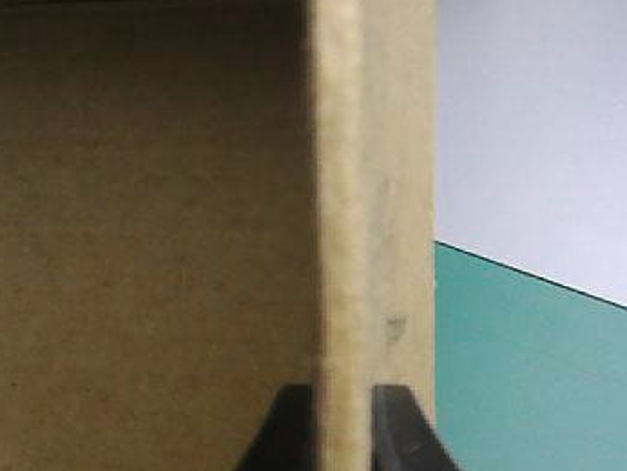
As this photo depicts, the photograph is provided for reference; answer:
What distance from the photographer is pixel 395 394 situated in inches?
4.53

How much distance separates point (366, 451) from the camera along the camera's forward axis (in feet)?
0.318

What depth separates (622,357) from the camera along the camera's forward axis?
0.544m

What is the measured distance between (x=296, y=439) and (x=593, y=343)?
1.592 ft

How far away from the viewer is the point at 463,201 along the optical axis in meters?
1.682

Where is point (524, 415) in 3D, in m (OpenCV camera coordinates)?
(0.125, 0.107, 0.530)

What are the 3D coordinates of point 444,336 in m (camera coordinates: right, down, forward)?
(0.083, 0.064, 0.567)

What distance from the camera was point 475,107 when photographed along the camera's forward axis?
1.817 metres

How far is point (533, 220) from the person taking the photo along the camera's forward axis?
163.5cm

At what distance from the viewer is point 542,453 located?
0.515 m

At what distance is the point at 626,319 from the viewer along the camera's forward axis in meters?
0.559

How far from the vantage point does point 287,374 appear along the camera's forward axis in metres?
0.223

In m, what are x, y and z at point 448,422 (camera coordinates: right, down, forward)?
(0.080, 0.111, 0.532)

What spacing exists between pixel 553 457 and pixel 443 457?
445mm
